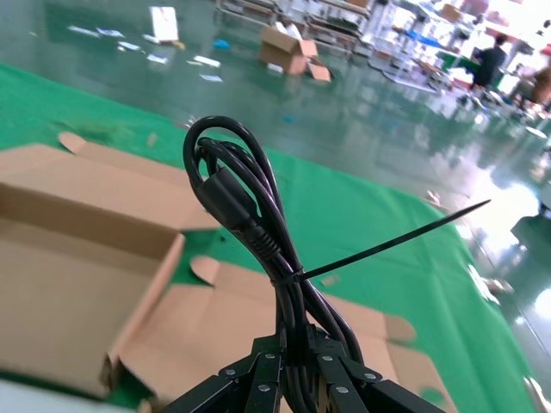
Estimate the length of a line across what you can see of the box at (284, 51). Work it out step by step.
True size ≈ 58.0 cm
Edge pixels: (262, 44), (307, 59)
Apparent size = sqrt((307 - 262)^2 + (59 - 44)^2) = 47 px
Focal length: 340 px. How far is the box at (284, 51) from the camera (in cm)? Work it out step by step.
Depth = focal length * true size / apparent size = 340 * 58.0 / 47 = 419.6 cm
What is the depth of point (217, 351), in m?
0.327
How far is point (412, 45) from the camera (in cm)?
576.2
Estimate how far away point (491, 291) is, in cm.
59.0
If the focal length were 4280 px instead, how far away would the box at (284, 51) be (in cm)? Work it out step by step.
Depth = focal length * true size / apparent size = 4280 * 58.0 / 47 = 5281.7 cm
